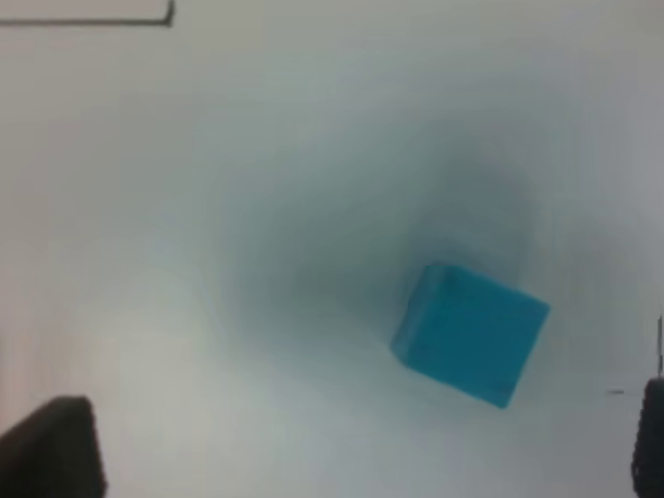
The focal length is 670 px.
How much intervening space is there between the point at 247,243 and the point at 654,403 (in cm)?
18.5

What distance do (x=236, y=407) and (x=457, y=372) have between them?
0.304 ft

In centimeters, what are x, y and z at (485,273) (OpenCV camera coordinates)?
(6.3, 1.0, 27.5)

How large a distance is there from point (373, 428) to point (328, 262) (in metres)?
0.070

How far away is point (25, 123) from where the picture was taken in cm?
27.3

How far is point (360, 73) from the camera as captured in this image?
276 mm

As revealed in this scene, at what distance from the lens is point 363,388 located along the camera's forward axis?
0.899ft

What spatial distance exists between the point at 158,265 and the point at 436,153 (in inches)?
4.77

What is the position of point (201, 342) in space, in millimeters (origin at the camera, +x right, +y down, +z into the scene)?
(-53, 38, 273)

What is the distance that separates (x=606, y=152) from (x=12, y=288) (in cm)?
24.5

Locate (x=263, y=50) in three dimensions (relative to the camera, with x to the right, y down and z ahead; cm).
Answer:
(-2.8, -8.0, 27.5)

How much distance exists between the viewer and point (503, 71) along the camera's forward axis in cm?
27.7

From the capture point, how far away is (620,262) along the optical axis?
27.6cm

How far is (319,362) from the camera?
274mm

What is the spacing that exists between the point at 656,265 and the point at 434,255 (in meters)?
0.090

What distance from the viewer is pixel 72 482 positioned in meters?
0.107

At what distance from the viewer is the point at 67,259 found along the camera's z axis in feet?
0.896

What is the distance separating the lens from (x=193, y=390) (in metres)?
0.273
